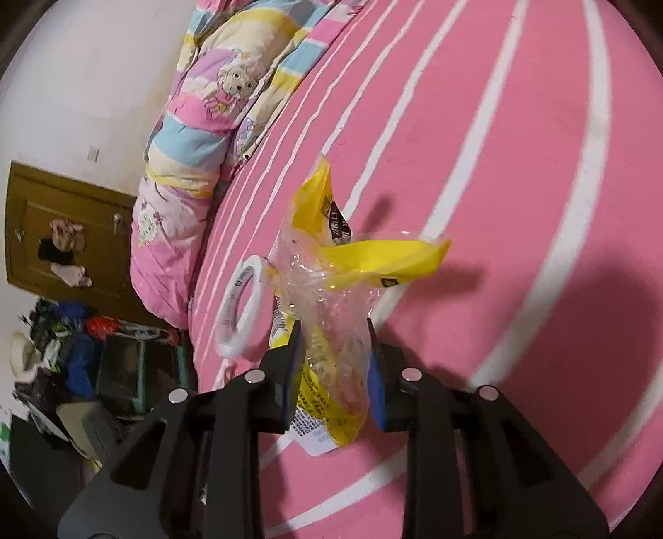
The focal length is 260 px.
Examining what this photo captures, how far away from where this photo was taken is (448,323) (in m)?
0.097

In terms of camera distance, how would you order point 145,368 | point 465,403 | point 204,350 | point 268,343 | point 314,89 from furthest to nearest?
point 145,368 → point 204,350 → point 314,89 → point 268,343 → point 465,403

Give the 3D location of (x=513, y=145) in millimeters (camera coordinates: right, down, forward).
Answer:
(82, -55, 85)

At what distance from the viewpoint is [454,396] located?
66 mm

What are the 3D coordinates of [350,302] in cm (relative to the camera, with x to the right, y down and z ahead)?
(0.7, 1.3, 9.6)

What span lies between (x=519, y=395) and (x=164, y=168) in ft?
1.873

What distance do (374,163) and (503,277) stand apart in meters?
0.110

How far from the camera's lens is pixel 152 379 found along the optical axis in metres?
1.127

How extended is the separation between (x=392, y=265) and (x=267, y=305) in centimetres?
16.2

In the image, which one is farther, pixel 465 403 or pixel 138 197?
pixel 138 197

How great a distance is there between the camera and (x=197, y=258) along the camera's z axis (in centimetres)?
49.6

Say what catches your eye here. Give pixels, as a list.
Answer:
- wooden door [62, 231]

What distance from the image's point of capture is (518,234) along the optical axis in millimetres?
80

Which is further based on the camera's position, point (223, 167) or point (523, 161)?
point (223, 167)

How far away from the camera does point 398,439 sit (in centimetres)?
9.7

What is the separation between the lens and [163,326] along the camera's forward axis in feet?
5.050

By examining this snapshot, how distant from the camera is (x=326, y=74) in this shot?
0.858 feet

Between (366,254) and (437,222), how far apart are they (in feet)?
0.156
